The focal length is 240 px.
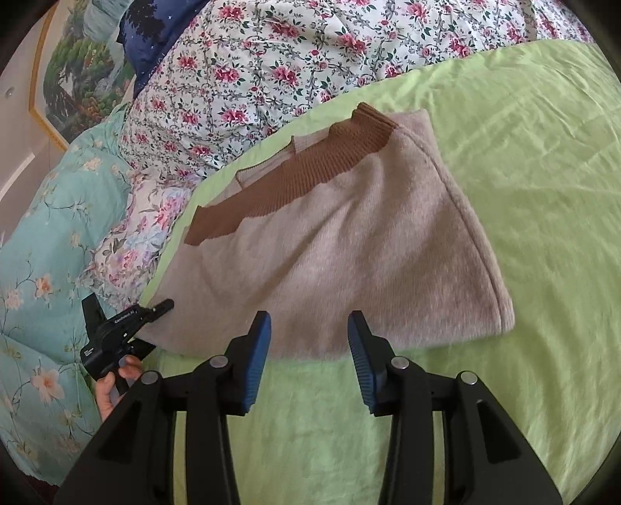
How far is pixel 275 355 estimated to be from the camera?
0.562ft

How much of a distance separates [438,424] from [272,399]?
131mm

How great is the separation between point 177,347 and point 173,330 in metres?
0.033

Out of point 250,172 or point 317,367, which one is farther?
point 250,172

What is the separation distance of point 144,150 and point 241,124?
0.364 metres

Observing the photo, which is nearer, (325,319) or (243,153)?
(325,319)

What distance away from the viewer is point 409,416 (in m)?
0.052

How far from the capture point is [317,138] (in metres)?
0.314

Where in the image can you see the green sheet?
(543, 175)

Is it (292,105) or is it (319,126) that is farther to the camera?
(292,105)

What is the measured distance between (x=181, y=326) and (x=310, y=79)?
0.474m

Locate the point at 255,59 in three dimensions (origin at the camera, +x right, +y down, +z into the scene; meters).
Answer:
(-0.100, -0.376, 0.335)

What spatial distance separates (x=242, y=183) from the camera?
0.407 meters

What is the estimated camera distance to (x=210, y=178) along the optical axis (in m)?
0.563

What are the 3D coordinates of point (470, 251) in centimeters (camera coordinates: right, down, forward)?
(9.9, -0.3, 12.1)

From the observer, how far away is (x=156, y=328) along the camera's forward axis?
0.315 metres

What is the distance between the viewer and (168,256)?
1.723ft

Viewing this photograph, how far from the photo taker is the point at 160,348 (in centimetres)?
29.6
